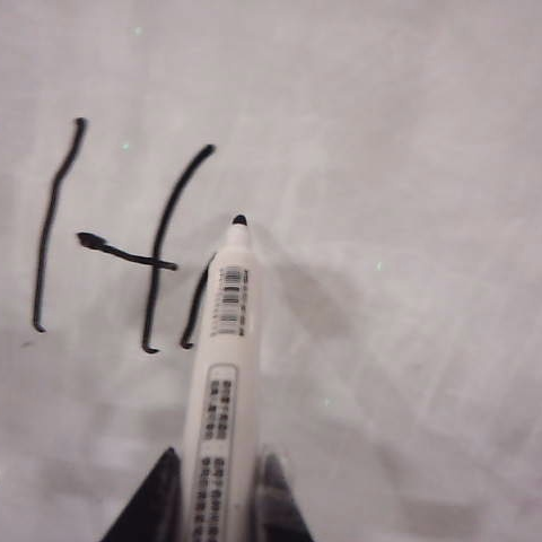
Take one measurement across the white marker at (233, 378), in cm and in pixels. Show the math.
True size ≈ 1.5 cm
Edges: (192, 377), (259, 379)
Size in the image = √((259 − 192)² + (379 − 377)²) = 67 px
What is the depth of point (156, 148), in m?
0.165
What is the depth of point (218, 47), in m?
0.151
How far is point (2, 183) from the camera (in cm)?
17.8
